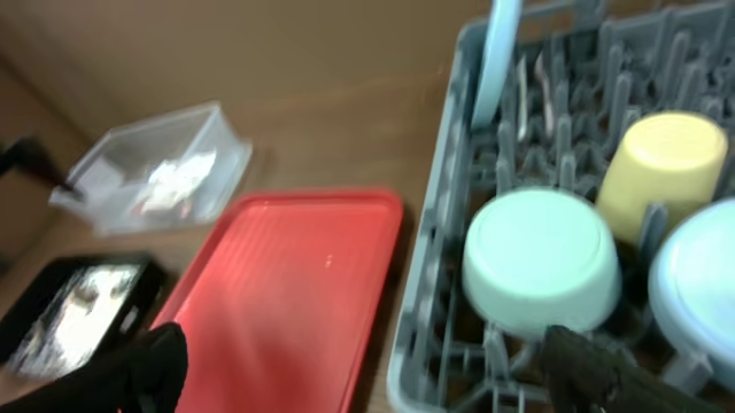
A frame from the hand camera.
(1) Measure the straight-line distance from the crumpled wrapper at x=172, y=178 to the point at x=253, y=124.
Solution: About 0.203 m.
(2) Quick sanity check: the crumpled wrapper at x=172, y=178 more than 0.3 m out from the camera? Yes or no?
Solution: Yes.
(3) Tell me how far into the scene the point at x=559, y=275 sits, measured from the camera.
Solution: About 0.246 m.
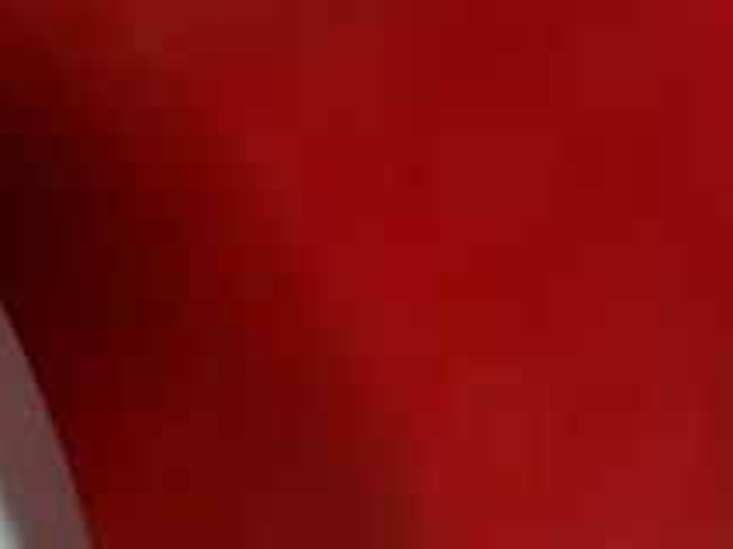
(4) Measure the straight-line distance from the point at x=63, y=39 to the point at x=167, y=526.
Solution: About 0.059 m.
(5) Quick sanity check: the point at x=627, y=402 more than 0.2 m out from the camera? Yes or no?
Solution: No.
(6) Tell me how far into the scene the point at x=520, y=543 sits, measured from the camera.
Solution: About 0.129 m.
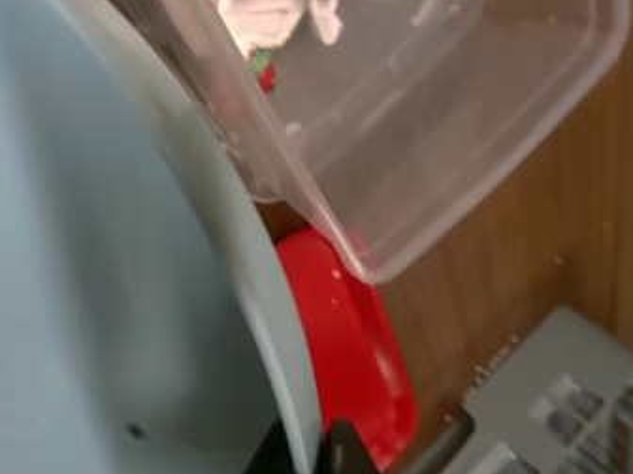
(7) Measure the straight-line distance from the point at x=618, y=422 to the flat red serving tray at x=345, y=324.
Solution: About 0.458 m.
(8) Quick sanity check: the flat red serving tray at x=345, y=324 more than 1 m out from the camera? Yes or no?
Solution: No.
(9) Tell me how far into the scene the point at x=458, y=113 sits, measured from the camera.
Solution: About 0.308 m.
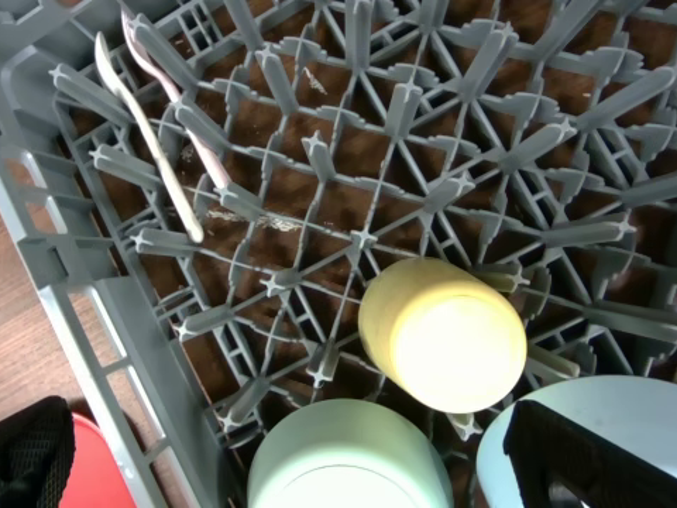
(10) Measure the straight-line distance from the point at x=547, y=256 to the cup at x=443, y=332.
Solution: About 0.140 m.
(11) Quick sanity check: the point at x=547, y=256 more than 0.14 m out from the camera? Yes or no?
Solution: Yes.
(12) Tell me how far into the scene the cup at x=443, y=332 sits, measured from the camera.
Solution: About 0.200 m.
